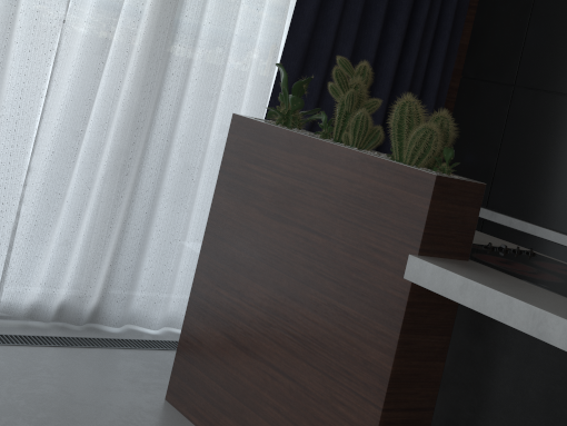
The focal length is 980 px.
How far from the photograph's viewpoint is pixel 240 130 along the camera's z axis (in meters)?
3.20

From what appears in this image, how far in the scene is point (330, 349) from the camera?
2684 millimetres

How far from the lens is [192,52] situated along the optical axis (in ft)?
12.9

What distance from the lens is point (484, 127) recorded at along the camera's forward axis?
14.5 ft

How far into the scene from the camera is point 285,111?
3.12 meters

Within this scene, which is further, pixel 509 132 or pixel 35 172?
pixel 509 132

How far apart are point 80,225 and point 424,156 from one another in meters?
1.74

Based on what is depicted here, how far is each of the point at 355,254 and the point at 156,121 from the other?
1.55 metres

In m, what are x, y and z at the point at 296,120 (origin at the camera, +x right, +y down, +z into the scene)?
(0.04, -0.29, 3.10)

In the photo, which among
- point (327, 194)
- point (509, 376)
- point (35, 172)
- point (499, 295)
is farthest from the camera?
point (35, 172)

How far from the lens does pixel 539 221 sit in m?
4.08

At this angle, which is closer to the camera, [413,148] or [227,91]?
[413,148]

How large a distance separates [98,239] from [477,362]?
1.88 metres

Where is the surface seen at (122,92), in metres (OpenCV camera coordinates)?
(-0.62, -0.47, 3.86)

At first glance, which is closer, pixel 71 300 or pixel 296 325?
pixel 296 325

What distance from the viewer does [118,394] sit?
3.33 metres

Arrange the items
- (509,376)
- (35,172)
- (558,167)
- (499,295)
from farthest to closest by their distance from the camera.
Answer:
(558,167)
(35,172)
(509,376)
(499,295)

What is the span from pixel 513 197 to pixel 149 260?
156 cm

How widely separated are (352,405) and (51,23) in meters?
1.87

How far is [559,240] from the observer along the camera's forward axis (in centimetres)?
395

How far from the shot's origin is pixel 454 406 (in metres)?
2.53

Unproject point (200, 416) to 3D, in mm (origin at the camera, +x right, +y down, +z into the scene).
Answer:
(-250, 619, 3183)

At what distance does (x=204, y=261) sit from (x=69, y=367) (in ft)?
2.02
